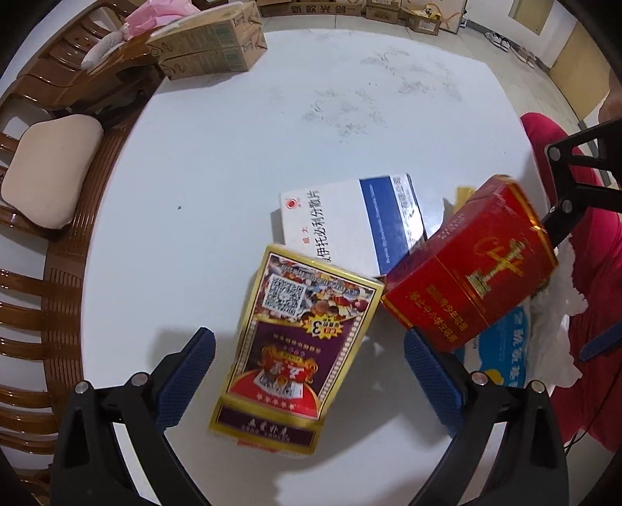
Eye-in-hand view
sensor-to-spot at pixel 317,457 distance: 12.7 centimetres.
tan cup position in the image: Not found.
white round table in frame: True.
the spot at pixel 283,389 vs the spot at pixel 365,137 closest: The spot at pixel 283,389.
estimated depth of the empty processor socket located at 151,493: No empty processor socket in view.
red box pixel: 470,280
